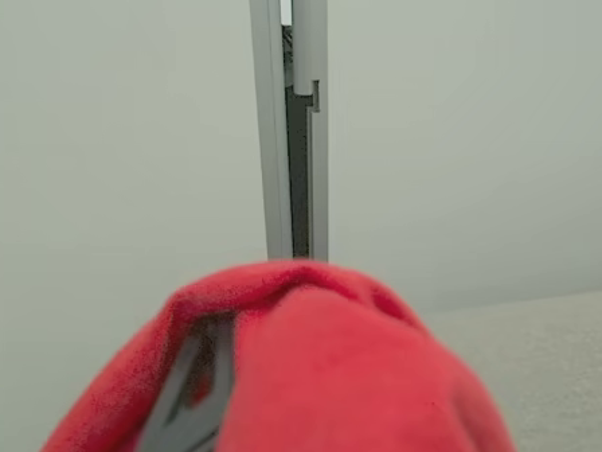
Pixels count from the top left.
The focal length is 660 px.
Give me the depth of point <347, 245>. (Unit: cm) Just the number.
78.7
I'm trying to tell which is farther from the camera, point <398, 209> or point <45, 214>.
point <398, 209>
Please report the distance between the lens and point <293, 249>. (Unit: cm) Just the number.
77.0
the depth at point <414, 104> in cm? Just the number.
73.9
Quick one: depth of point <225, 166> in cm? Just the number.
71.3
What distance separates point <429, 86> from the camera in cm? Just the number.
73.5
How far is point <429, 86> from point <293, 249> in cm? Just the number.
23.2
